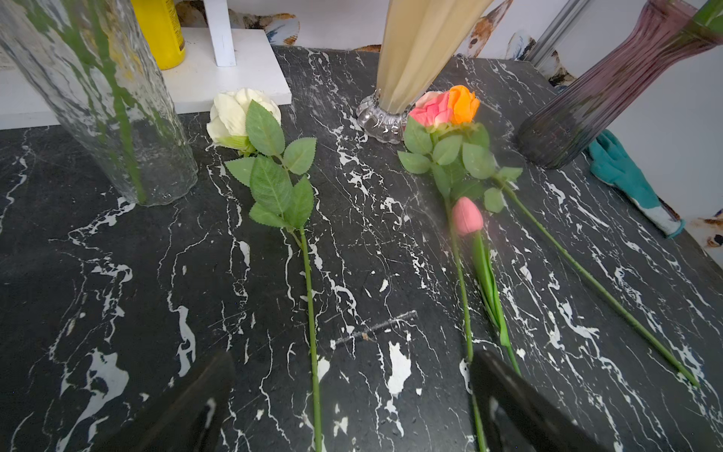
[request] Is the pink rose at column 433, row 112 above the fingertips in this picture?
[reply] Yes
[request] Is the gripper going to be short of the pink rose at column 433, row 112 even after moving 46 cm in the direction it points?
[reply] No
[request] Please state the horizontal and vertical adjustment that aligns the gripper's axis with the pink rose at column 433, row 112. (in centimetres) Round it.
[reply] Right: 12 cm and up: 5 cm
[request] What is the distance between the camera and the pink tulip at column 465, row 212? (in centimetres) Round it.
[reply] Approximately 31 cm
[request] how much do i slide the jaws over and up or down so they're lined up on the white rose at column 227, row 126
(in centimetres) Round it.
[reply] Left: 14 cm and up: 5 cm
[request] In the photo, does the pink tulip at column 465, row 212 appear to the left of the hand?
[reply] No
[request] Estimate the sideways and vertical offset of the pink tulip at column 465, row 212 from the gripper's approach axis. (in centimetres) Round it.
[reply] Right: 14 cm and down: 5 cm
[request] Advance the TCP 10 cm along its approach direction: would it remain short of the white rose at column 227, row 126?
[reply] Yes
